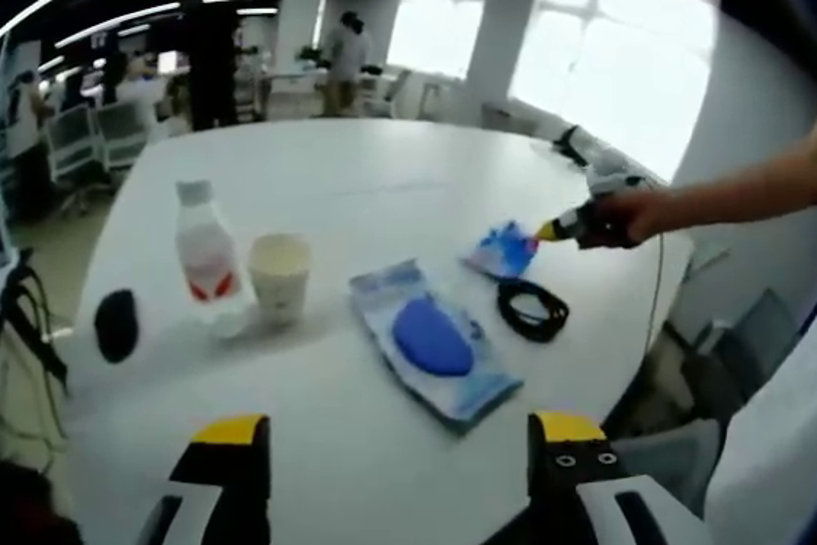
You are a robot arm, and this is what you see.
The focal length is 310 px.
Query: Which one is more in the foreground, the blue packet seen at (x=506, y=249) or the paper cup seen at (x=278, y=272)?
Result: paper cup
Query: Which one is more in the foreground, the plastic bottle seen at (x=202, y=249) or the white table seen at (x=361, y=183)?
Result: plastic bottle
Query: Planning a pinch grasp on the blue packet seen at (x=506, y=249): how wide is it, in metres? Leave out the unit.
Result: 0.094
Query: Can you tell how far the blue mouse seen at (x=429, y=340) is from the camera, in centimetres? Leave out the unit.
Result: 33.9
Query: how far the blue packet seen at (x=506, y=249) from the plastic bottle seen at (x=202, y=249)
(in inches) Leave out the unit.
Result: 17.9
